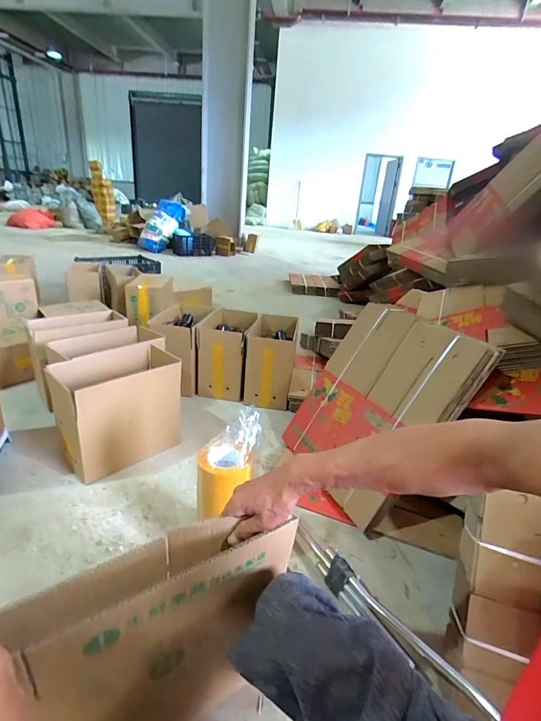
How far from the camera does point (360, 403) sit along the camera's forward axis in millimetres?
1288

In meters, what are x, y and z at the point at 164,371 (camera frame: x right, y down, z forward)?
(-0.354, 0.036, 1.251)

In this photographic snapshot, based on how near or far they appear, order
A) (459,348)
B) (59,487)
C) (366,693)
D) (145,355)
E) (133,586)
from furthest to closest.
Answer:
(145,355), (59,487), (459,348), (133,586), (366,693)

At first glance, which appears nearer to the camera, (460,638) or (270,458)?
(460,638)

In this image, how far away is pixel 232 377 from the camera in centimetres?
175.2

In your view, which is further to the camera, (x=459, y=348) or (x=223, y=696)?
(x=459, y=348)

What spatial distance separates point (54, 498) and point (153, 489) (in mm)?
286

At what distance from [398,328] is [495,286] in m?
0.491

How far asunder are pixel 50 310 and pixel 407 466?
227.8 cm

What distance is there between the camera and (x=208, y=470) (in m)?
0.842

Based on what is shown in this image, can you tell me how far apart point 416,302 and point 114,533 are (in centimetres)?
177.2

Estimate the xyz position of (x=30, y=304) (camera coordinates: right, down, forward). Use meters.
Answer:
(-1.381, -0.324, 2.144)

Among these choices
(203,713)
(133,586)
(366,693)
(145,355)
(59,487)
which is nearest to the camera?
(366,693)

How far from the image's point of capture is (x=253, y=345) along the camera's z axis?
1626 mm

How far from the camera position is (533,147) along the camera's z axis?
74.75 inches

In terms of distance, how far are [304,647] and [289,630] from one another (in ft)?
0.072

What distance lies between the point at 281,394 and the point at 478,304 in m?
0.923

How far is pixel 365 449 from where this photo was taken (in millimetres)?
480

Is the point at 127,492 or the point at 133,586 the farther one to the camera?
the point at 127,492

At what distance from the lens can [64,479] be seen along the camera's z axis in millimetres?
1217

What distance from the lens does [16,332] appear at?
1858 millimetres

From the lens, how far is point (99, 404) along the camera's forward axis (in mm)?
1142

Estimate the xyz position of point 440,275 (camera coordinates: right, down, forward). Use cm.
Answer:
(99.8, -49.6, 219.2)
